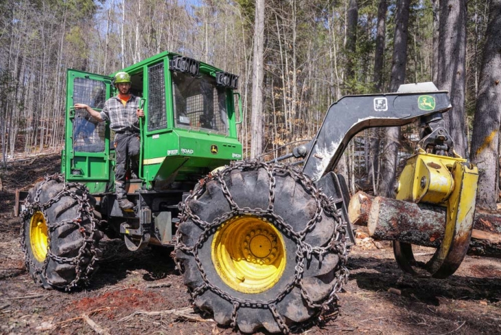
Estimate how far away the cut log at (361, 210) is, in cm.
412.9
